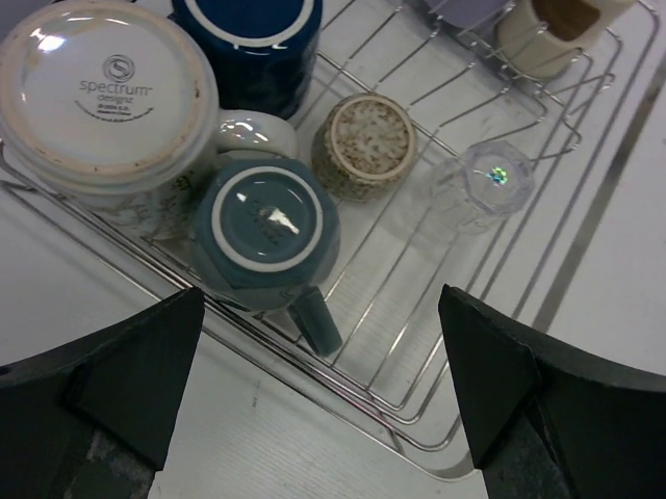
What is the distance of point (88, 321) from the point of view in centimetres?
27.8

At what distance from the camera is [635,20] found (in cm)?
43.1

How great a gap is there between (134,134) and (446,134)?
10.60 inches

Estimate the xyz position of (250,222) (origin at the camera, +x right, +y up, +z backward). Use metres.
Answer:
(-0.039, 0.013, -0.177)

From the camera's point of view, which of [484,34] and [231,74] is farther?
[484,34]

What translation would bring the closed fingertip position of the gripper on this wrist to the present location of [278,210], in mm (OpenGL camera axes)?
(-19, 43, -31)

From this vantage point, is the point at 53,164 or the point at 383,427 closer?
the point at 53,164

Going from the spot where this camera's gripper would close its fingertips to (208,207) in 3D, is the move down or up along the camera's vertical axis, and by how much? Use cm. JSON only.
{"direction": "up", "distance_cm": 4.4}

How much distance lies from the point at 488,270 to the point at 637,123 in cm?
23.6

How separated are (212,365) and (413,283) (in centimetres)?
16.6

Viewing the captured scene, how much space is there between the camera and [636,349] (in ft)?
1.189

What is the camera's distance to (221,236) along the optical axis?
174mm

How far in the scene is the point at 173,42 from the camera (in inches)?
6.74

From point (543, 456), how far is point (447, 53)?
0.377 m

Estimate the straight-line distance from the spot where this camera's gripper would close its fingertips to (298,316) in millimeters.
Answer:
73

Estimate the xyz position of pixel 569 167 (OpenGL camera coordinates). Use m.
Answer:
(0.218, 0.080, -0.381)

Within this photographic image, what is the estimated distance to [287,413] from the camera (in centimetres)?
29.4

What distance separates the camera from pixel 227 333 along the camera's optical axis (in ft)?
0.964

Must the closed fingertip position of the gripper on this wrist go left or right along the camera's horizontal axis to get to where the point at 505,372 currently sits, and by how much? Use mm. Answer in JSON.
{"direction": "right", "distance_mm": 46}

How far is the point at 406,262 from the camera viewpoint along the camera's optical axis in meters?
0.332

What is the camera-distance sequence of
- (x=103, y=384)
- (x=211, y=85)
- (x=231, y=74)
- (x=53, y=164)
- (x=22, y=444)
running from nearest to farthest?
(x=22, y=444)
(x=103, y=384)
(x=53, y=164)
(x=211, y=85)
(x=231, y=74)

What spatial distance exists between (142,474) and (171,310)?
0.153 ft

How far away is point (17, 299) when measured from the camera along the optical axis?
27.1 cm

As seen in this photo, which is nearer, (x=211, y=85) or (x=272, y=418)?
(x=211, y=85)

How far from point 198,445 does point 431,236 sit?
236 millimetres

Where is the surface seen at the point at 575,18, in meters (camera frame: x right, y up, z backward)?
(0.172, 0.171, -0.292)

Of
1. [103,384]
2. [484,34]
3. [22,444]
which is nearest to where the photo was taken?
[22,444]
